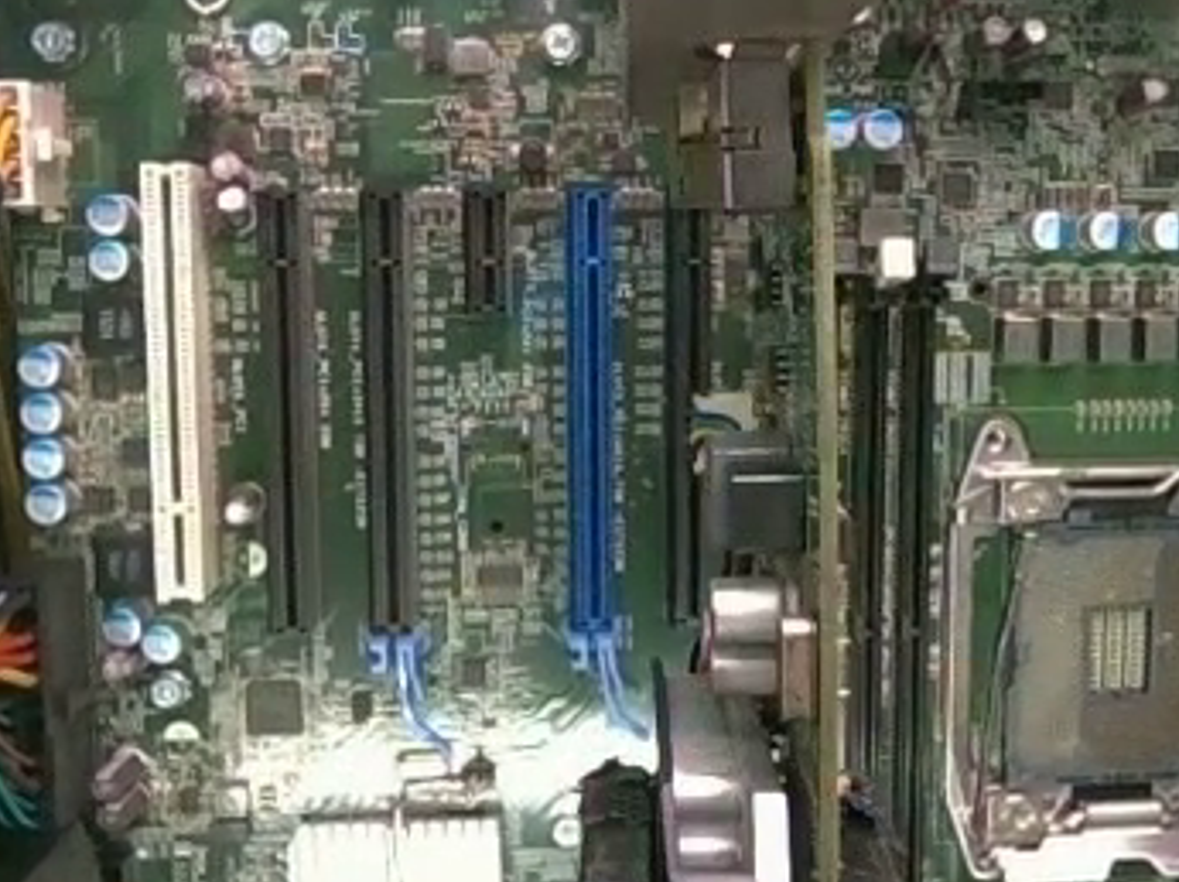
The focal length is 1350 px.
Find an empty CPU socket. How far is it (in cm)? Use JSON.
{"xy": [1105, 644], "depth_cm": 29.4}
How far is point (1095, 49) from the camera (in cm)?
28.3
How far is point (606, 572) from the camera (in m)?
0.280
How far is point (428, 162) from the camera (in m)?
0.273
